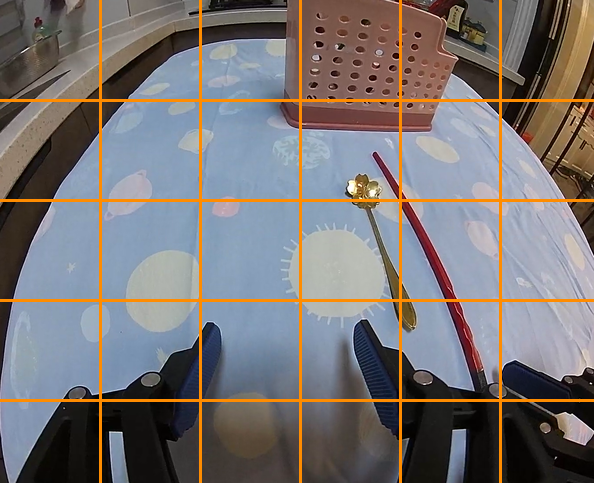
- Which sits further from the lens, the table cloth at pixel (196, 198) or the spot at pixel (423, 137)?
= spot at pixel (423, 137)
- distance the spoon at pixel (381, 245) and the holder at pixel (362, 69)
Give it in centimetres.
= 16.6
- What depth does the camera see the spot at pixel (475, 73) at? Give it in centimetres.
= 71.4
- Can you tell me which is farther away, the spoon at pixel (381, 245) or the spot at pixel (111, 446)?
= spoon at pixel (381, 245)
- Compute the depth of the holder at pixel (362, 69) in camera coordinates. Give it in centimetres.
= 21.3
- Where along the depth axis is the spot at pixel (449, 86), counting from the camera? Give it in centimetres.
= 43.4
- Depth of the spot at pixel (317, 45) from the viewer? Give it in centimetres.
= 19.5
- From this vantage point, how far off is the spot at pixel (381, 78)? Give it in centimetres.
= 22.3
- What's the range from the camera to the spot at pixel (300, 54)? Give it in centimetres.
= 19.9
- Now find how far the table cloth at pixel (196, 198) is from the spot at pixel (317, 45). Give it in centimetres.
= 17.0
